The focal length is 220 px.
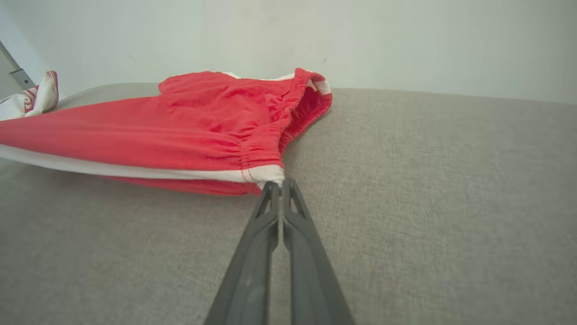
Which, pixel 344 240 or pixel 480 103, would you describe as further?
pixel 480 103

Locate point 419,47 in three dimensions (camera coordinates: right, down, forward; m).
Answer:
(0.241, -0.246, 0.401)

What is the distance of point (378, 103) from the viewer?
275mm

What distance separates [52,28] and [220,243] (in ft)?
3.58

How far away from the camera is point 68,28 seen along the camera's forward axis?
2.183 feet

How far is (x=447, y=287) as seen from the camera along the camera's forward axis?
4.39 inches

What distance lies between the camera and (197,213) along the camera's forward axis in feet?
0.53

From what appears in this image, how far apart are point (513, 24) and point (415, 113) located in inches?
11.78

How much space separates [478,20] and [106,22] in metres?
0.91

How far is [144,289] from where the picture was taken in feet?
0.42

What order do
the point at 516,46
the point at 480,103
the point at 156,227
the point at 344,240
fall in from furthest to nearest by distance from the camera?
the point at 516,46, the point at 480,103, the point at 156,227, the point at 344,240

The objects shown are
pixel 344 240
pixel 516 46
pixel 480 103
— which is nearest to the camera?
pixel 344 240

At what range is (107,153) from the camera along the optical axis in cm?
15.9

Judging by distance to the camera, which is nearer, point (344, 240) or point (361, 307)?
point (361, 307)

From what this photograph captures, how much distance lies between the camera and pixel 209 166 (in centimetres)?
13.9

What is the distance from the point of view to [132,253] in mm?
146

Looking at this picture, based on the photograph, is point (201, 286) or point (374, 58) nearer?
point (201, 286)

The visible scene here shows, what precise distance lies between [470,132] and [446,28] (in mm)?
290

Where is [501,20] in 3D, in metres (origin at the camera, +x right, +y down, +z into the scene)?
(0.346, -0.261, 0.336)

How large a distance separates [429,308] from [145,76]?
0.86m

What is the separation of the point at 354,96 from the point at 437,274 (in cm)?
24.7

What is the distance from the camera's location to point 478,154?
0.18 m

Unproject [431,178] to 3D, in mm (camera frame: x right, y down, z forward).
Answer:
(107, -1, 164)
